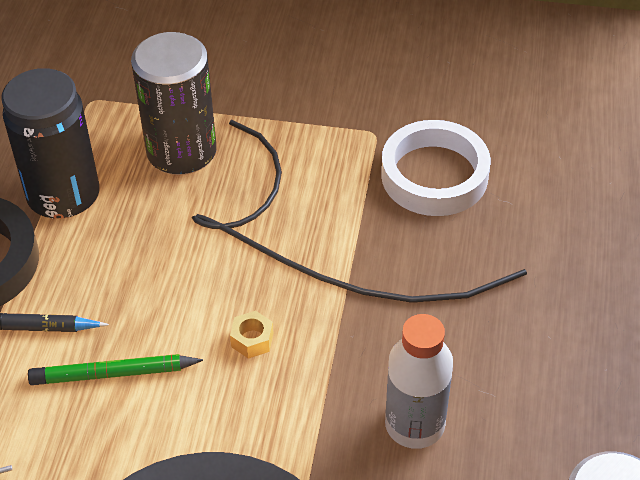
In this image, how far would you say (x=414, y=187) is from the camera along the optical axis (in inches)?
44.07

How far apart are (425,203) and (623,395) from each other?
0.802ft

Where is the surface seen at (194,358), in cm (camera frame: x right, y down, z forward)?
(-10.2, 9.6, 101.8)

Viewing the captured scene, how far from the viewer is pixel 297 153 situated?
1.178 meters

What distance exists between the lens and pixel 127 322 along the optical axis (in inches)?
41.47

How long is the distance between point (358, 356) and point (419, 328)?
14.3cm

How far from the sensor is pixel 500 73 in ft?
4.099

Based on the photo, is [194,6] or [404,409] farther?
[194,6]

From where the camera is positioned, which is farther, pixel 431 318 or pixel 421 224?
pixel 421 224

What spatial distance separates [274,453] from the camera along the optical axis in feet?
3.187

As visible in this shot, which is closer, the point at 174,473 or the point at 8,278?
the point at 174,473

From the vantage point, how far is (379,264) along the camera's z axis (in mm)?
1094

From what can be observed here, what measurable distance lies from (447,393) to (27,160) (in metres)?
0.411

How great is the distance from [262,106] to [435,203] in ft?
0.703

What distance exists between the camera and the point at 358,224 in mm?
1121

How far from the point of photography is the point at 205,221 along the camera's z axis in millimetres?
1118

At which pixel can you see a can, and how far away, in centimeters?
[175,102], 108.6 centimeters

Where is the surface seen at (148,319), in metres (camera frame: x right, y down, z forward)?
(-0.144, 0.067, 1.055)
